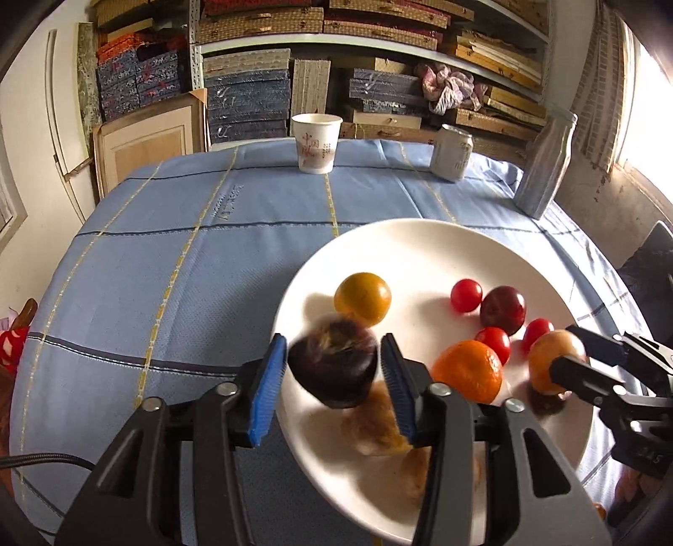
Prompt: What is the distance between the camera and the surface at (372, 440) (cm)? Tell me briefly.
Response: 9.6cm from the camera.

Prompt: Which of these two is further from the camera: the surface at (419, 427), the surface at (276, 464)? Answer in a sentence.
Response: I'd go with the surface at (276, 464).

Prompt: At what distance from the camera does the surface at (231, 122) appear (cm)? Tell me briefly.
Response: About 98.4cm.

